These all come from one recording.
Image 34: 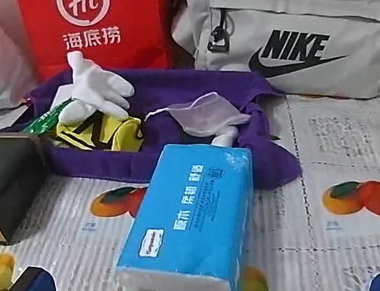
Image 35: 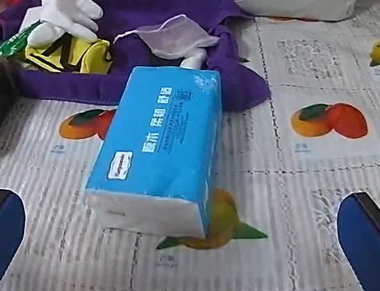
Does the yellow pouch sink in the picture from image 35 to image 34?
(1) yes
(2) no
(1)
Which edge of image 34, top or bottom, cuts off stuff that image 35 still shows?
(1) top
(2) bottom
(2)
